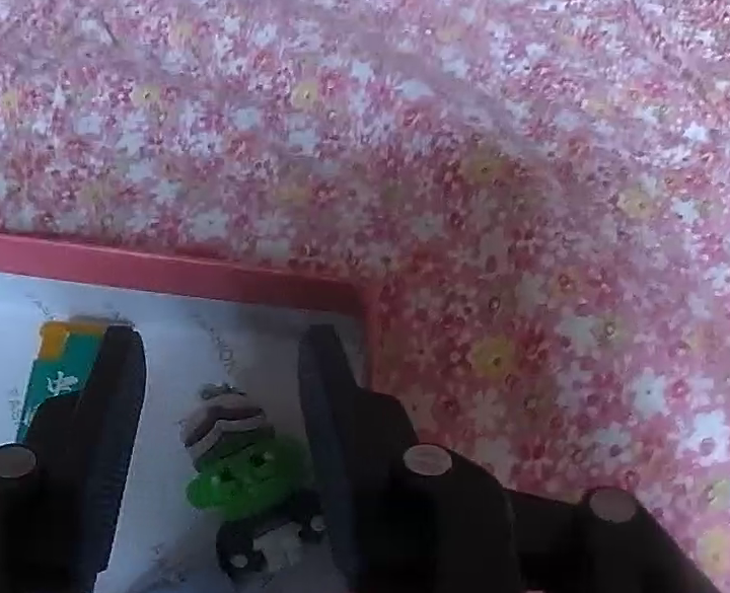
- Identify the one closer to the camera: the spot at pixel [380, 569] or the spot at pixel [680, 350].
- the spot at pixel [380, 569]
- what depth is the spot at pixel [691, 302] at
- approximately 7.1 inches
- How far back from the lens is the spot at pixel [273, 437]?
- approximately 5.7 inches
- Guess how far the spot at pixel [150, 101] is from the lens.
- approximately 9.5 inches
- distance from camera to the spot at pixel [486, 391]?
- approximately 6.6 inches
